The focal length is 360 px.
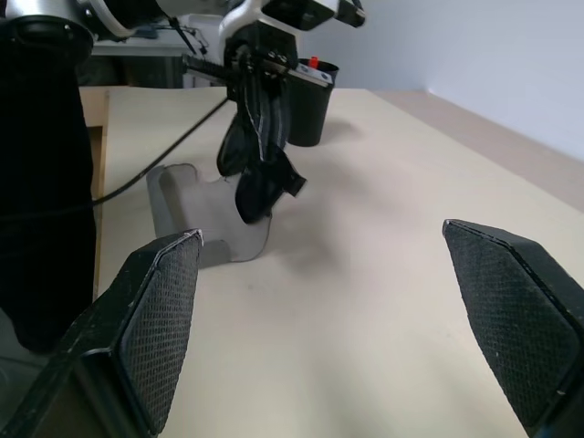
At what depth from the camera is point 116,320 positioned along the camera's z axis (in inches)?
2.38

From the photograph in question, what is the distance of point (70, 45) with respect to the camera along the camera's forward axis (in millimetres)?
314

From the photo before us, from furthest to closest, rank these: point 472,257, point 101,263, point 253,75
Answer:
point 101,263 → point 253,75 → point 472,257

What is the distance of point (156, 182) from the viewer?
403 mm

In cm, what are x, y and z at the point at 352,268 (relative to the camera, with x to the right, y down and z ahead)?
(6.0, 4.9, 34.1)

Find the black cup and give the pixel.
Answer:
(306, 110)

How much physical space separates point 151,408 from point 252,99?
0.706 ft

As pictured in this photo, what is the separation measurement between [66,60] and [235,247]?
0.233 m

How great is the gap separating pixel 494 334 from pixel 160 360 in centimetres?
7.0

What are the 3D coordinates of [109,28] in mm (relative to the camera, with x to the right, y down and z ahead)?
(-161, -169, 319)

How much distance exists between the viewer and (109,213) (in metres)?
0.372

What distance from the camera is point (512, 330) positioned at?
7.1 centimetres

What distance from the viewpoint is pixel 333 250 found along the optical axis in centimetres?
36.0

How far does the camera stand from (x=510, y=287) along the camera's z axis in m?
0.072

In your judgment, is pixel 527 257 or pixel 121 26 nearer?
pixel 527 257

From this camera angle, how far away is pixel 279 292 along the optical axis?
0.309 m

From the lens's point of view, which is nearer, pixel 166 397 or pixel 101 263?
pixel 166 397

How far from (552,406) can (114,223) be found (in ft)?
1.228
